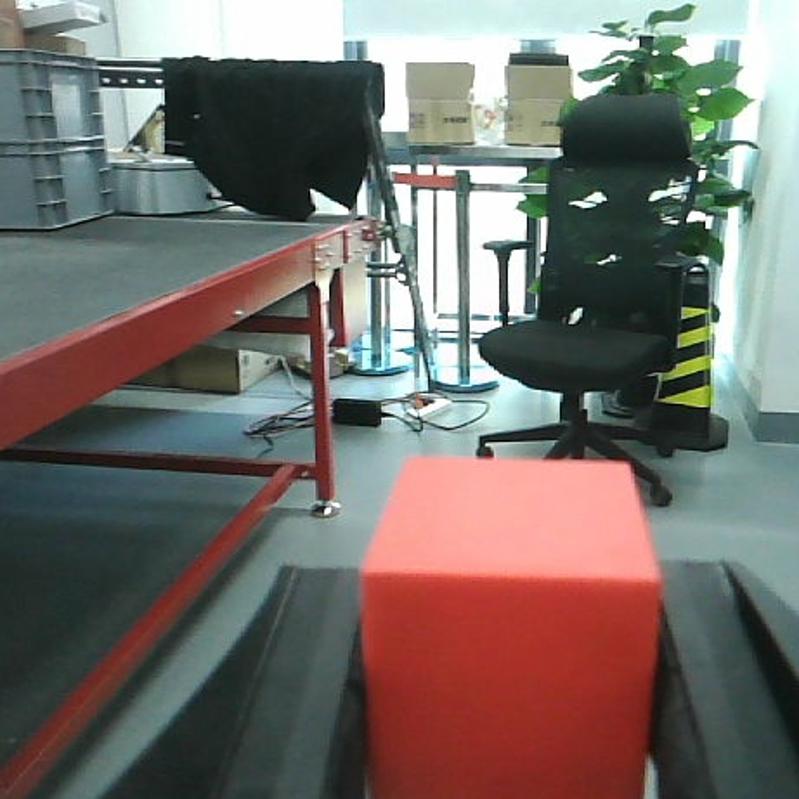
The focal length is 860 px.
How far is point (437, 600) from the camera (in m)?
0.09
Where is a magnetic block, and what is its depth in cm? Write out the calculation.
Location: (512, 572)
Edges: (363, 635), (656, 639)
Apparent size = √((656 - 363)² + (639 - 635)²) = 293 px
Actual size ≈ 3.1 cm
Distance = focal length · actual size / apparent size = 860 · 3.1 / 293 = 9.1 cm
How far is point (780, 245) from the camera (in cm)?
275.1
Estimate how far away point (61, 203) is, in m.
2.21
